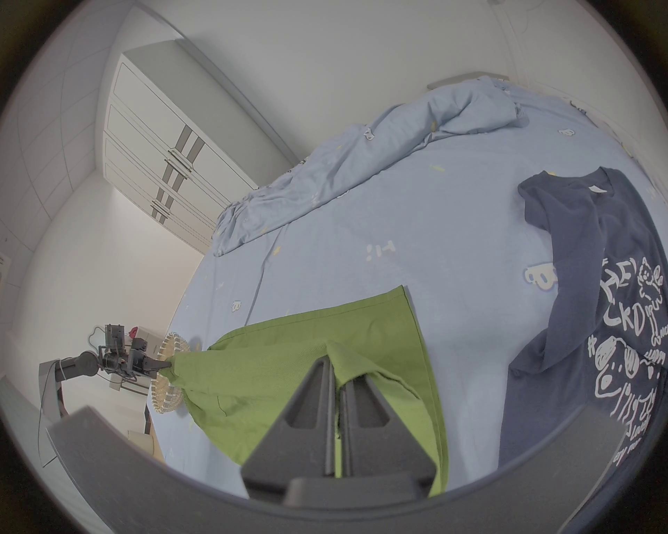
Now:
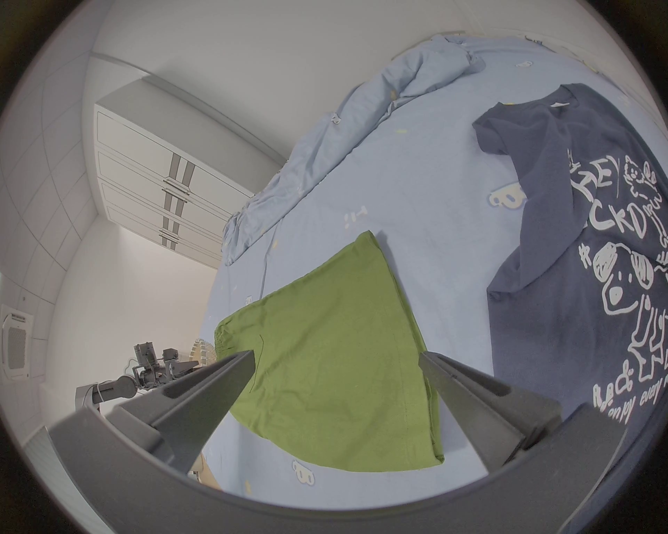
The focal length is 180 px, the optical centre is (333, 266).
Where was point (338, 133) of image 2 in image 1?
[369, 150]
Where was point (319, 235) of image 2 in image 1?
[333, 258]
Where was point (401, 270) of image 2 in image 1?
[428, 328]
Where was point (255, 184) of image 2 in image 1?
[261, 176]
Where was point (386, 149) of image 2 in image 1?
[420, 183]
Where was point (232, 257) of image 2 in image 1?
[223, 249]
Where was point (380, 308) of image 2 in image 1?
[401, 363]
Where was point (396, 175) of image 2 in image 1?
[432, 217]
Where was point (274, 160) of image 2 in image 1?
[285, 157]
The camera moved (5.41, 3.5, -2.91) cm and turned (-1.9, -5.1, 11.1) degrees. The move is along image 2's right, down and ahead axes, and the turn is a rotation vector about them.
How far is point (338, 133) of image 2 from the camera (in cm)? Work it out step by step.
Same point in image 1: (369, 150)
Lens distortion: too large to triangulate
Estimated depth ≈ 42.6 cm
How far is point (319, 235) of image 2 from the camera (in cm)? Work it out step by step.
Same point in image 1: (333, 258)
Lens distortion: small
Without the rotation = (333, 258) rotated by (1.9, 5.1, -11.1) degrees = (347, 251)
Shift in x = 347 - 319 = 28 px
Pixels from centre = 347 - 333 = 14 px
Depth = (focal length × move right - pixels from centre × move ahead) / shift = (180 × 5.41 - 14 × (-2.91)) / 28 = (973.8 - (-40.74)) / 28 = 1014.54 / 28 = 36.2 cm
